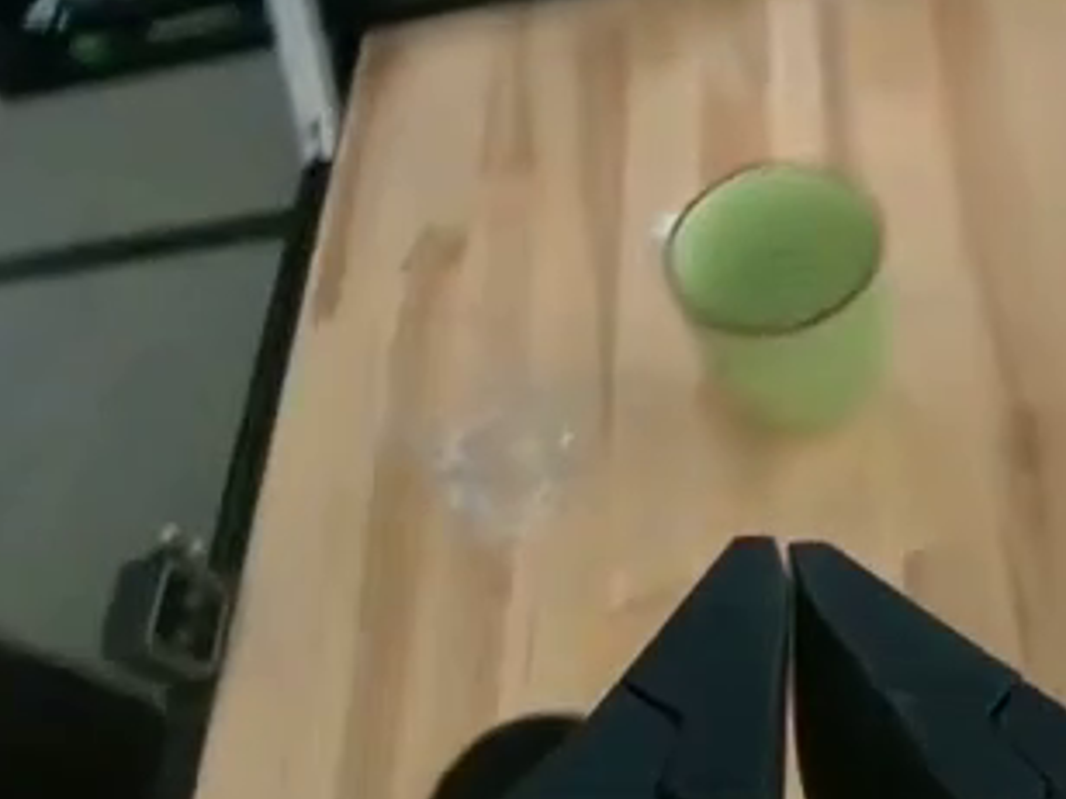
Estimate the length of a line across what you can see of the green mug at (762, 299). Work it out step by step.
Physical size ≈ 8.0 cm
Edge pixels: (676, 299), (880, 299)
Size in the image = 880 − 676 = 204 px
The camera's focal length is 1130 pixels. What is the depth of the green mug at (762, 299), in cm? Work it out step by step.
Distance = focal length × physical size ÷ size in the image = 1130 × 8.0 ÷ 204 = 44.3 cm
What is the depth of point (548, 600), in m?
0.51
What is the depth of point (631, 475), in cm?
53.3
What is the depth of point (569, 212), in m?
0.63
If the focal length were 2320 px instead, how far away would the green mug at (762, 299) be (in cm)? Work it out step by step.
Distance = focal length × physical size ÷ size in the image = 2320 × 8.0 ÷ 204 = 91.0 cm
